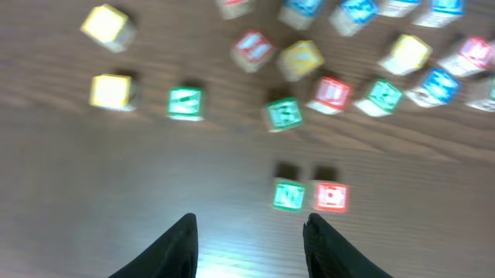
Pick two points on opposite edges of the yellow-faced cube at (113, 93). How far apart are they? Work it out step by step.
True span ≈ 3.5 cm
Edge pixels: (112, 109), (115, 75)
Apparent span = √((115 - 112)² + (109 - 75)²) = 34 px
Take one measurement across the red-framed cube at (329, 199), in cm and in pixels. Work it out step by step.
True span ≈ 3.1 cm
Edge pixels: (328, 211), (331, 182)
Apparent span = √((331 - 328)² + (211 - 182)²) = 29 px
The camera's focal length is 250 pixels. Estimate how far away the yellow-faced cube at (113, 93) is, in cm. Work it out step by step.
Depth = focal length · true span / apparent span = 250 · 3.5 / 34 = 25.7 cm
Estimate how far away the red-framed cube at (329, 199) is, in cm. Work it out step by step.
Depth = focal length · true span / apparent span = 250 · 3.1 / 29 = 26.7 cm
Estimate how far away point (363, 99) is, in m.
0.289
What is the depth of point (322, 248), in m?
0.070
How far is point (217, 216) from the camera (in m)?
0.286
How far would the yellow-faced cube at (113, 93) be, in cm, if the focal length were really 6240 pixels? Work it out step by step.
Depth = focal length · true span / apparent span = 6240 · 3.5 / 34 = 642.4 cm
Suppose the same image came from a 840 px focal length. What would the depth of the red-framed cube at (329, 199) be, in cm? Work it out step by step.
Depth = focal length · true span / apparent span = 840 · 3.1 / 29 = 89.8 cm
